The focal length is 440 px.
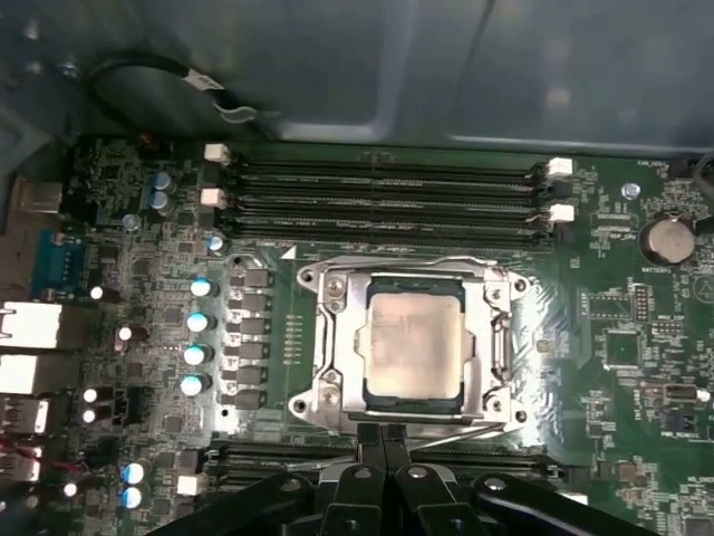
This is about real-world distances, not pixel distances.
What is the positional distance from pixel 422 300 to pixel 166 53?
0.133 meters

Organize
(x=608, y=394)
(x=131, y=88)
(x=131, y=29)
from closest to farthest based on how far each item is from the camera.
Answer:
(x=131, y=29), (x=131, y=88), (x=608, y=394)

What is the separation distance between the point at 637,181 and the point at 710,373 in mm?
90

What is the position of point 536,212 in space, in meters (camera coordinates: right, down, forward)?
(0.080, -0.026, 0.194)

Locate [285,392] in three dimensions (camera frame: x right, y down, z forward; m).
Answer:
(-0.029, 0.051, 0.188)

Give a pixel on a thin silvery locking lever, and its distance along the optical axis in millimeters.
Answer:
(456, 438), 184 millimeters

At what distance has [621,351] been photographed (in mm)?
192

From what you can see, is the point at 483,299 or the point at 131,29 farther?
the point at 483,299

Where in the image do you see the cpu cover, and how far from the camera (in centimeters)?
(355, 336), 18.6 centimeters

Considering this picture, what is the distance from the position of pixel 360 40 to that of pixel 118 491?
19.8 centimetres

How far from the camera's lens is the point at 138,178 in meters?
0.203

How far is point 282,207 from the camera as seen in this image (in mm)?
198

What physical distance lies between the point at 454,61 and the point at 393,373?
119 millimetres

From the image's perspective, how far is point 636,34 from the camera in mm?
129

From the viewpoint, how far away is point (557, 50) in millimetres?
138

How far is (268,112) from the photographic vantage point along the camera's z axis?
0.191 meters

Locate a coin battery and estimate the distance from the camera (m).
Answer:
(667, 238), 0.193 m

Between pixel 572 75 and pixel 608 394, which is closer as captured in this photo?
pixel 572 75

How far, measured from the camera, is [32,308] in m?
0.164

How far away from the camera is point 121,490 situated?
0.183 metres
